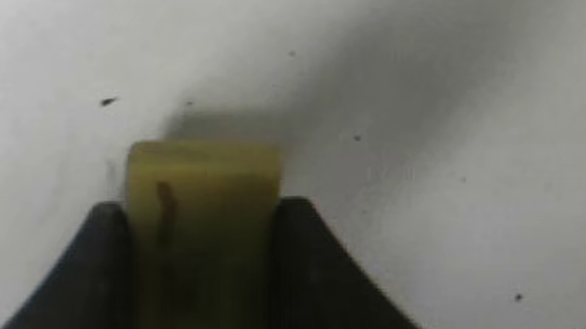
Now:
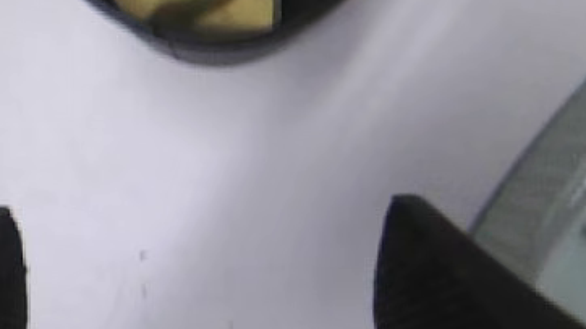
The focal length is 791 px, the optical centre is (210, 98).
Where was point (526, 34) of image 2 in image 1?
out of view
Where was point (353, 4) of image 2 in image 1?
out of view
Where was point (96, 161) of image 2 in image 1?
out of view
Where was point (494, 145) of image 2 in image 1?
out of view
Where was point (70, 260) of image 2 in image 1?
out of view
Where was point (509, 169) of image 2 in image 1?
out of view
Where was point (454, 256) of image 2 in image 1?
on the gripper
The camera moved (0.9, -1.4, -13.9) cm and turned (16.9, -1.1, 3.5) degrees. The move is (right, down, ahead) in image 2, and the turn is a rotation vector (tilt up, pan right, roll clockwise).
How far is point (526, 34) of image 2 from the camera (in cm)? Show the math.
Match in image 1: out of view, so can't triangulate
Depth by eye ~ 26.9 cm
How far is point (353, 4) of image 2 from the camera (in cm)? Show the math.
Match in image 1: out of view, so can't triangulate
Depth by eye ~ 26.9 cm
